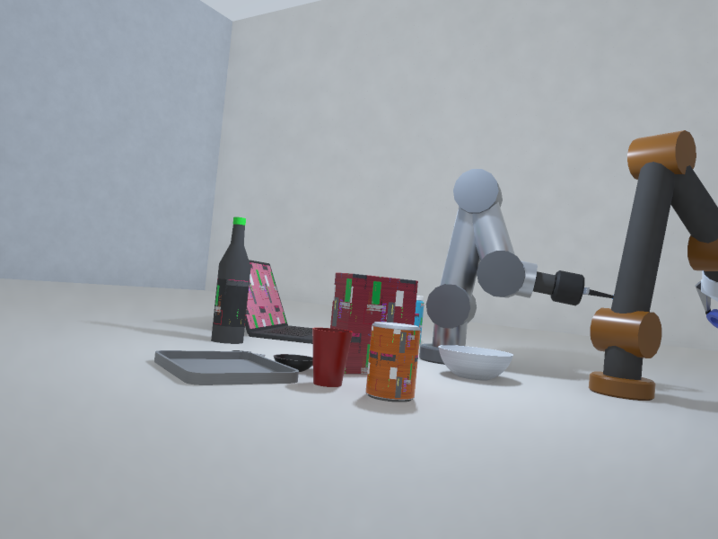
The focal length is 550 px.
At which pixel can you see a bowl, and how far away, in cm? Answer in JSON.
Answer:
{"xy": [475, 362], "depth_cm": 104.9}

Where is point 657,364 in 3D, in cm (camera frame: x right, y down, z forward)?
(99.0, 31.4, 181.5)

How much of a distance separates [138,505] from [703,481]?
0.528 m

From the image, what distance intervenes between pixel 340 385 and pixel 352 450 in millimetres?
336

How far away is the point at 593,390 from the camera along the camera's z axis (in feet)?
3.489

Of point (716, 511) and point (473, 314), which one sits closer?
point (716, 511)

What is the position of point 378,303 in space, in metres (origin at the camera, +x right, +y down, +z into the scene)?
(0.037, 0.064, 1.036)

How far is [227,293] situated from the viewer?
1.286 meters

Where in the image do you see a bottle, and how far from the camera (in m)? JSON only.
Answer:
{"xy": [232, 289], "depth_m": 1.287}

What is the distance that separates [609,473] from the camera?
1.780 ft

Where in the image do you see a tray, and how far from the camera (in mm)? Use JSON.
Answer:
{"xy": [224, 366], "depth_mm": 947}

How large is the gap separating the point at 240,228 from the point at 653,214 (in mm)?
899

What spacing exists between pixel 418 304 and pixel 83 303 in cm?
132.0

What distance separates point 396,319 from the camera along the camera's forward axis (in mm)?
1061

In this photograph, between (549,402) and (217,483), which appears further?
(549,402)

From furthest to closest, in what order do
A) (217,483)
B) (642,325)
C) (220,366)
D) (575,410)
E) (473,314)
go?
(473,314), (642,325), (220,366), (575,410), (217,483)

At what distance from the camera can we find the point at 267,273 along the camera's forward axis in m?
1.780

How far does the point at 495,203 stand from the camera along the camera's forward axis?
1.292m

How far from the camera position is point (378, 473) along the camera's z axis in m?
0.478

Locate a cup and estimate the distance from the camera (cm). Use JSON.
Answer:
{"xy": [329, 356], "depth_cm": 85.6}

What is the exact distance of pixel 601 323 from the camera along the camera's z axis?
1.074 metres
